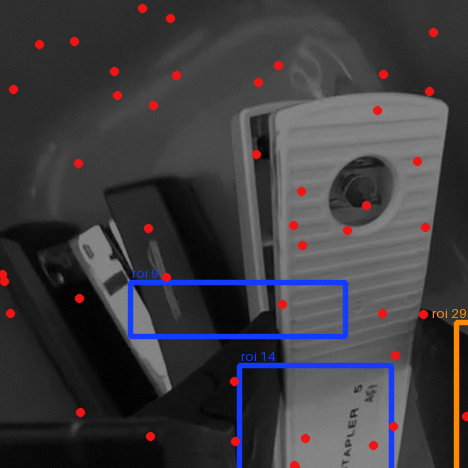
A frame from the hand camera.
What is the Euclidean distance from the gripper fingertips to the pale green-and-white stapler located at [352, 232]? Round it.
4 cm.
